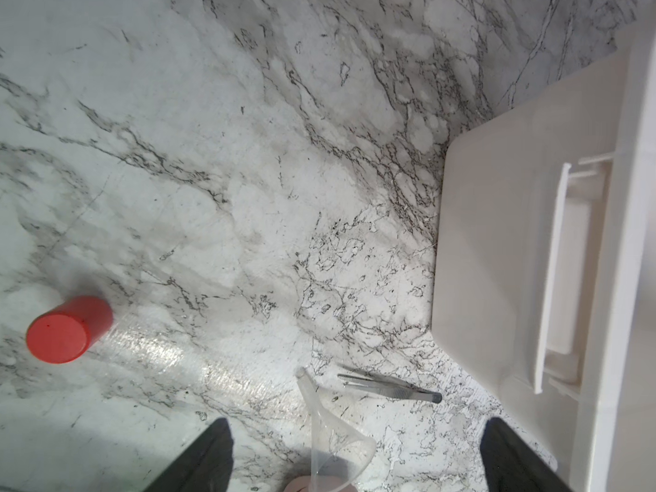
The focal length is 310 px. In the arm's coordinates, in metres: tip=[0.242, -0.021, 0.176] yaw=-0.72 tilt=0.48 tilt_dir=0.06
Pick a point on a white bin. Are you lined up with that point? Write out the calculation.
White bin: pixel (611, 302)
Where the gripper would land: (278, 297)
Error right in the image: about 0.115 m
Error up in the image: about 0.029 m
Image right, in the arm's axes = (cos(yaw), sin(yaw)) = (cos(-0.72), sin(-0.72)) = (0.752, -0.659)
Image up, in the arm's axes = (-sin(yaw), cos(yaw)) = (0.659, 0.752)
Move = error right * image right + error up * image up = 0.115 * (0.752, -0.659) + 0.029 * (0.659, 0.752) = (0.106, -0.054) m
Target = tip + move = (0.242, -0.021) + (0.106, -0.054) = (0.348, -0.075) m
Distance to move = sqrt(0.106^2 + (-0.054)^2) = 0.119 m
Lined up (within 0.02 m)? 0.119 >= 0.02, so no
